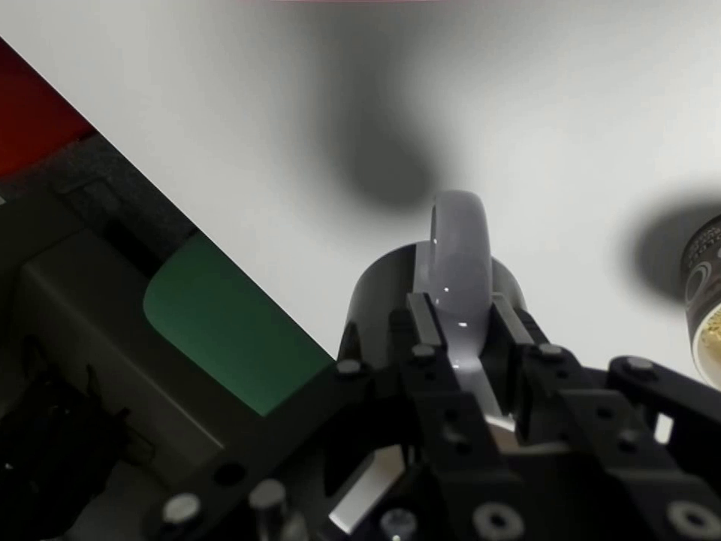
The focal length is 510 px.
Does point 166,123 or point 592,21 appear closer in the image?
point 592,21

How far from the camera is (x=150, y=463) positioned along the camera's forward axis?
161.7 cm

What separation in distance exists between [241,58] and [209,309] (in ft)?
0.985

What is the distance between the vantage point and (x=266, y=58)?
1.301ft

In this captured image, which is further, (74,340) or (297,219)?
(74,340)

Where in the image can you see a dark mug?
[375, 300]

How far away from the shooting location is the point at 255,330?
0.612 meters

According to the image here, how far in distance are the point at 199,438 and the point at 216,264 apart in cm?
94.9

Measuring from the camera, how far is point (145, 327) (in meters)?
1.418

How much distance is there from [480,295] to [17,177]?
2116 mm

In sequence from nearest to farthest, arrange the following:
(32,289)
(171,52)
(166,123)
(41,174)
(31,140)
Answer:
(171,52), (166,123), (31,140), (32,289), (41,174)

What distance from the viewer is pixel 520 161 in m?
0.362

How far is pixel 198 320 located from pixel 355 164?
0.294 metres

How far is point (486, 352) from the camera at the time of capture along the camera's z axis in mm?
160

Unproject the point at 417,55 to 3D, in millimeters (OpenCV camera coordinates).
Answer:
(39, -147, 352)

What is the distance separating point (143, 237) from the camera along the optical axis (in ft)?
5.681

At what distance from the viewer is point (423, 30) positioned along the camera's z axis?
34.2cm

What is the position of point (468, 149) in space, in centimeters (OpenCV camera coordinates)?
(7.8, -8.7, 37.1)
